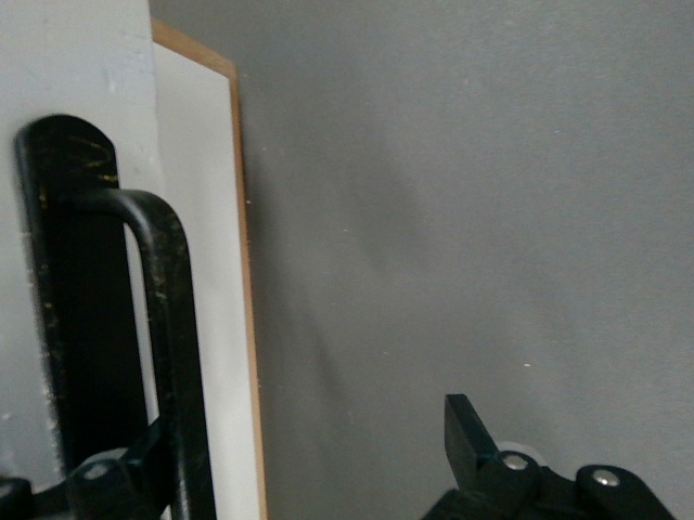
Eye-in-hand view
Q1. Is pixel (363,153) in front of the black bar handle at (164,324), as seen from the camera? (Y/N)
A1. N.

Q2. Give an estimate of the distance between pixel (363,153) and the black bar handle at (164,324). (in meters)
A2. ~0.176 metres.

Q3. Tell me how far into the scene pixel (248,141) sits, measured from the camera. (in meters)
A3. ~0.276 metres.

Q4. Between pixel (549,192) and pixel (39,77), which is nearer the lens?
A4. Pixel (39,77).

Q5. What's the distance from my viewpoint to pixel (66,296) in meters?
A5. ~0.122 metres.

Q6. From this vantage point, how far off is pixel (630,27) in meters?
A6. ~0.204 metres.

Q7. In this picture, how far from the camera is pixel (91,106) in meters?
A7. ~0.138 metres.

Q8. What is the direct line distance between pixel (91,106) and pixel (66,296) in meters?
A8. ~0.064 metres.

